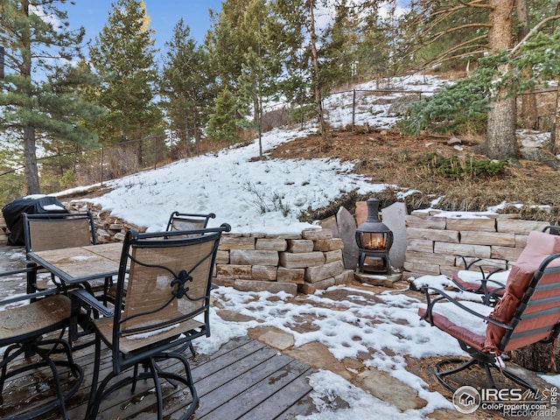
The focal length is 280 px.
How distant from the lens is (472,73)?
4164mm

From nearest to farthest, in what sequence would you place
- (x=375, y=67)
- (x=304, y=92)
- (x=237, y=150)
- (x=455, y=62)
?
(x=375, y=67) → (x=304, y=92) → (x=237, y=150) → (x=455, y=62)

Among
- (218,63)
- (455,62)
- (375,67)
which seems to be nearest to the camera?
(375,67)

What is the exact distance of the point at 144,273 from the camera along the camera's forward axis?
111 centimetres

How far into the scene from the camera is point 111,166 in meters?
10.1

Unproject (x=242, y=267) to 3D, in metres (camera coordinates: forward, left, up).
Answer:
(3.36, 0.45, -0.70)

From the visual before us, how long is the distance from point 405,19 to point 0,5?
9.84 meters

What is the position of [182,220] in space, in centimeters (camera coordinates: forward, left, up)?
(265, 94, -10)

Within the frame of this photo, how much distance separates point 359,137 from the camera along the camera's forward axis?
23.4ft

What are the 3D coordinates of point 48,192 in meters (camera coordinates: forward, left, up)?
(12.81, 10.78, 0.79)

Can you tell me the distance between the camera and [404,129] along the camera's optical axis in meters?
4.78

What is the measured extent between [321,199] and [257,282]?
197 centimetres

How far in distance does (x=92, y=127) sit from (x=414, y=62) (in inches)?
469

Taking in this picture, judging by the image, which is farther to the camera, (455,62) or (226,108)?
(455,62)

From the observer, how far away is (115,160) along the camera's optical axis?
10203 millimetres

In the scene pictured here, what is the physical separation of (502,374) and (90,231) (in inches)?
136

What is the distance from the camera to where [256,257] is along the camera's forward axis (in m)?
3.34

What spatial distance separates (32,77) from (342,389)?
10455 millimetres

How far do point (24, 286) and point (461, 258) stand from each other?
17.6ft

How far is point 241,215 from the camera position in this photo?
4414 mm

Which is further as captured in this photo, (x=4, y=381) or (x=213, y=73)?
(x=213, y=73)

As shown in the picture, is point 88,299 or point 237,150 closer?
point 88,299

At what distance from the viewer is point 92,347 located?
2.03 m
